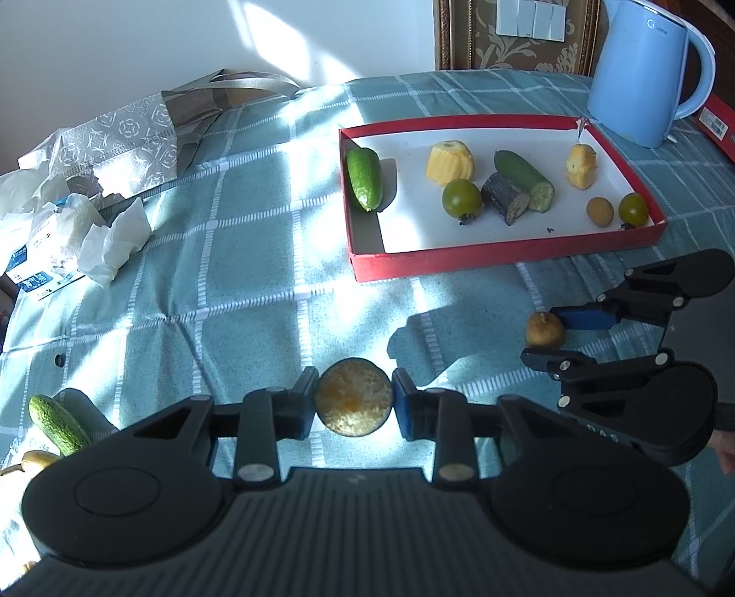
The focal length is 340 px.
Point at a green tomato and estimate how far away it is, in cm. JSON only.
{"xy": [460, 198], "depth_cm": 26.8}
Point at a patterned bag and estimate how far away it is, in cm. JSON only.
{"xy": [133, 148], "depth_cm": 35.2}
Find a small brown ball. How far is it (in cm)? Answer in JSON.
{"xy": [545, 330], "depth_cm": 20.5}
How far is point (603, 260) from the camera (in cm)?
25.2
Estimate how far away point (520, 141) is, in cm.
34.5
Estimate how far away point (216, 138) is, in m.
0.427
